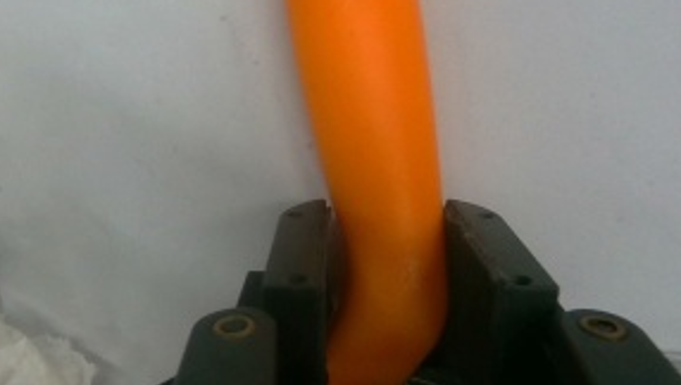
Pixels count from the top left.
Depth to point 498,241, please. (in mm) 79 millimeters.
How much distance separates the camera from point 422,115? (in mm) 84 millimeters.
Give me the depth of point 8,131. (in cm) 11.1 centimeters.
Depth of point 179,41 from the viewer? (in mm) 111 millimeters.
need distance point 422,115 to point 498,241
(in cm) 2.3 centimeters.
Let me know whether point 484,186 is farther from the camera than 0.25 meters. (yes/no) No.
